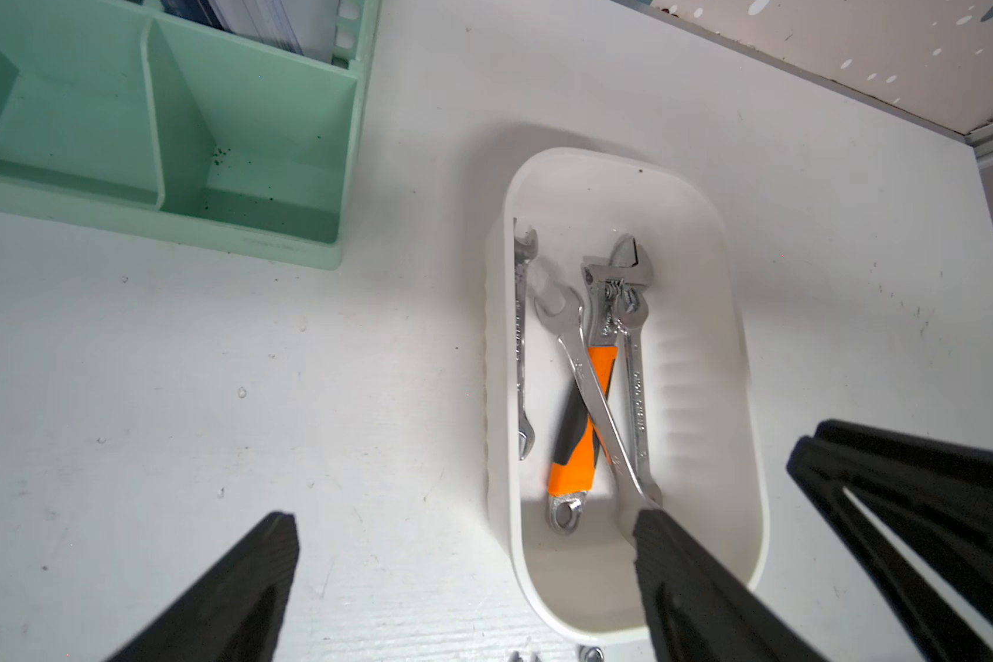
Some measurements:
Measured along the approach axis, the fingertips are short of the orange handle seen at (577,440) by 13.3 cm.
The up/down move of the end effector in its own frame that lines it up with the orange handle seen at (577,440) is 10.7 cm down.
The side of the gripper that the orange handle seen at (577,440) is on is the right.
